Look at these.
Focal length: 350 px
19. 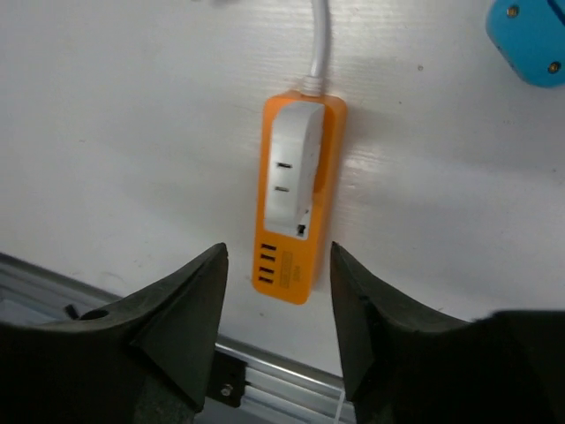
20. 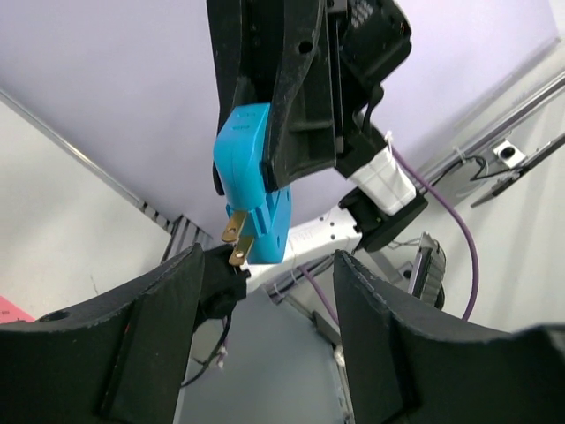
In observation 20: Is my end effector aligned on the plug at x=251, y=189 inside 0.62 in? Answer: no
